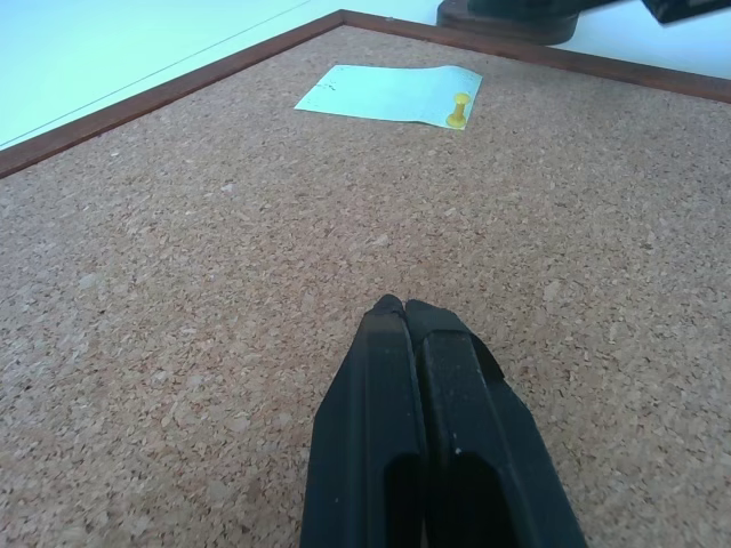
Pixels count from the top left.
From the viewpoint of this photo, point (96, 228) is 144mm away.
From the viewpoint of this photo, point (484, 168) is 158mm away.
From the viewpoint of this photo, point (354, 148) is 171mm away.
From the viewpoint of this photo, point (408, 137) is 175mm away.
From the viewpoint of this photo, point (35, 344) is 113mm away.
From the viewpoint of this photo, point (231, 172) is 163mm away.
